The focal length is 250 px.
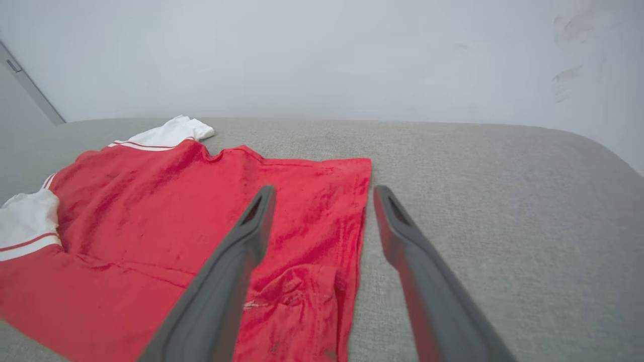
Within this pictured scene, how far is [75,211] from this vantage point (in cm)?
27.6

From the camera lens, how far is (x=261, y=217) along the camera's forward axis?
0.286ft

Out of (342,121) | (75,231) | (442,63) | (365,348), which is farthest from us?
(442,63)

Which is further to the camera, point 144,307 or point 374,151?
point 374,151

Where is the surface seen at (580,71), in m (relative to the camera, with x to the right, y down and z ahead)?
(0.486, -0.200, 0.432)

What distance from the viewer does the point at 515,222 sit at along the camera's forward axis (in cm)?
22.3

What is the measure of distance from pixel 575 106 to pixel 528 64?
147 mm

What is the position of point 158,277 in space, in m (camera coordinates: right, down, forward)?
(-0.139, 0.086, 0.206)

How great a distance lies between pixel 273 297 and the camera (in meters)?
0.183

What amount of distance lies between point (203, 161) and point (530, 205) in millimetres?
377

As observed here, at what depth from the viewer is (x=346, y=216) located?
235 mm

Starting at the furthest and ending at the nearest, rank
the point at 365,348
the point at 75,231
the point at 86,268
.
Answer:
the point at 75,231 > the point at 86,268 > the point at 365,348

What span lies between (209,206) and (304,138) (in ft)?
0.548

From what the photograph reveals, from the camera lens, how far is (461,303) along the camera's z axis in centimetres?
5.7

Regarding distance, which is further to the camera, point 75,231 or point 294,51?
point 294,51

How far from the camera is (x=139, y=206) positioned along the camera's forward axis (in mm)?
271

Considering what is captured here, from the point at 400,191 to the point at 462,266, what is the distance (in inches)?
3.61

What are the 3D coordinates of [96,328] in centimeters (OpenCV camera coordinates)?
(-17.6, 11.8, 18.2)

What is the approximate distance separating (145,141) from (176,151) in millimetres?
117

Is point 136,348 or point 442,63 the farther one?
point 442,63

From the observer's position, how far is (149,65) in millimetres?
604

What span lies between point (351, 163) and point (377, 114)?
12.60 inches

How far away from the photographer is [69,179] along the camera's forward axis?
1.059 ft
